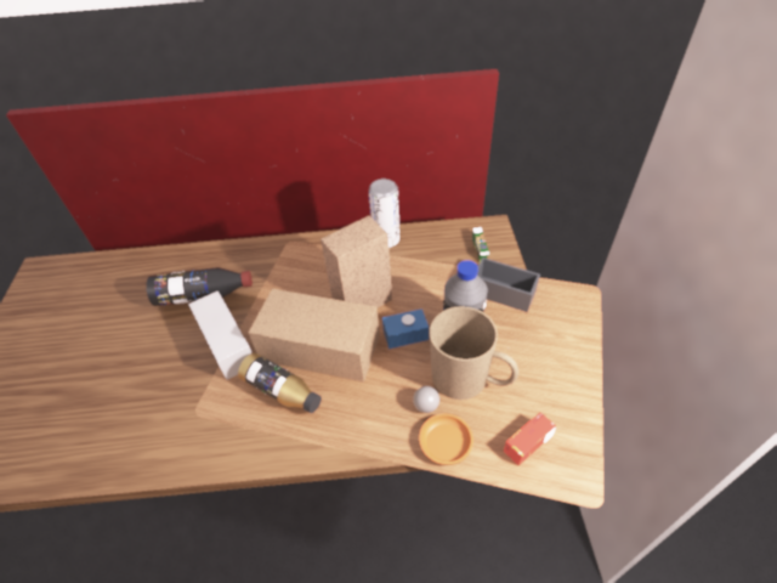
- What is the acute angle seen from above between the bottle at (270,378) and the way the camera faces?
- 55°
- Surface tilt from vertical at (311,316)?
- 90°
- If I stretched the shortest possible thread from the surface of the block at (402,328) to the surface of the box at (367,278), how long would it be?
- 4.8 cm
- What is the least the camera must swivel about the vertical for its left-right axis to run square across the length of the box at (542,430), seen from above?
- 54°
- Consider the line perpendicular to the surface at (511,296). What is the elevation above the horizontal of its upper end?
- 0°
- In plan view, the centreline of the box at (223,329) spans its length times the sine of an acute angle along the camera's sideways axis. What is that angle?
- 29°
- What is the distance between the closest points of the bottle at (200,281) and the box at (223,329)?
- 1.8 cm
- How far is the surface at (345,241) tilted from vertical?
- 90°
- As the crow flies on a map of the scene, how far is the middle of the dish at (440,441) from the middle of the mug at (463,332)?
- 11.8 cm
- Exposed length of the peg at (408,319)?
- 0.7 cm
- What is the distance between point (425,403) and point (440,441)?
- 5.8 cm
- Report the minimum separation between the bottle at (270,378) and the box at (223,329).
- 0.7 cm
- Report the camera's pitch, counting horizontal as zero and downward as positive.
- 49°
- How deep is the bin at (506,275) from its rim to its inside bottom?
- 4.4 cm
